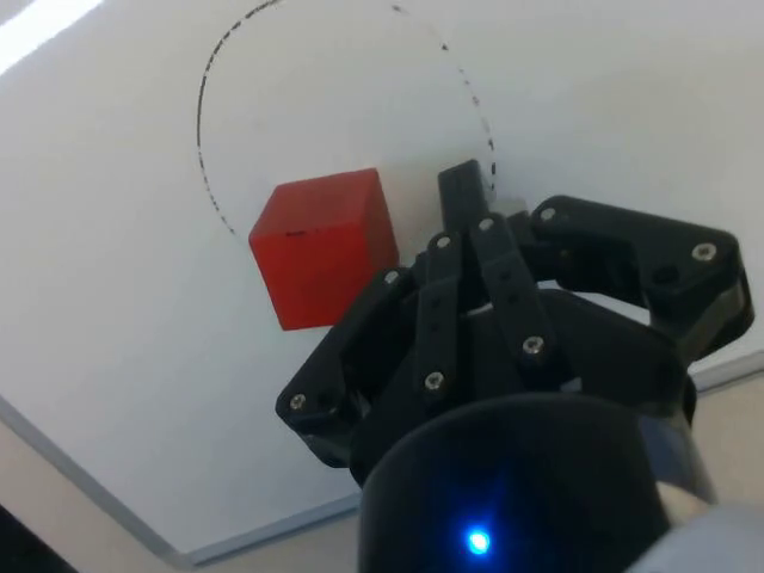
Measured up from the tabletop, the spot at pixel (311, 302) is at 0.053 meters.
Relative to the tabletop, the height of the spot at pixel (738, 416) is 0.000 meters.
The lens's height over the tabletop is 0.291 meters.
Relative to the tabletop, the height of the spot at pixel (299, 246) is 0.052 meters.
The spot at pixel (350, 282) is 0.054 meters above the tabletop.
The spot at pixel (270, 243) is 0.051 meters above the tabletop.
